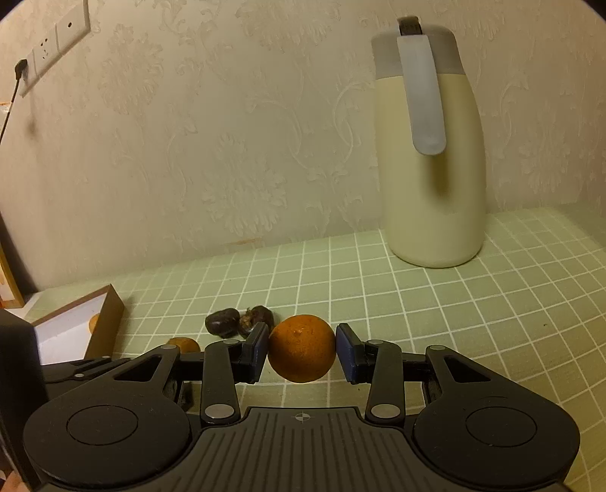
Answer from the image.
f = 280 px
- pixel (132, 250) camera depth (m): 0.494
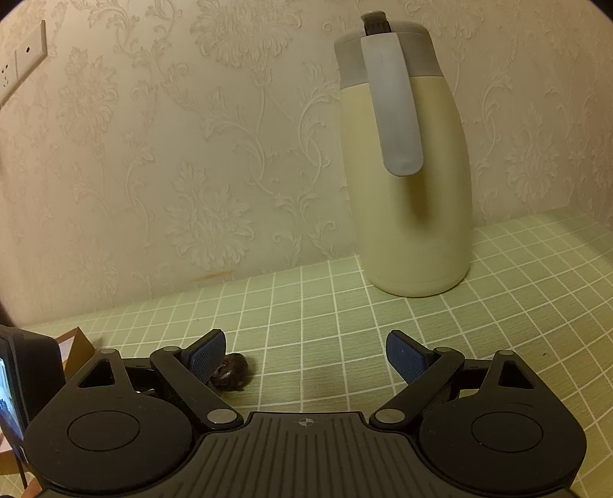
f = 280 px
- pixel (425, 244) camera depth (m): 0.249
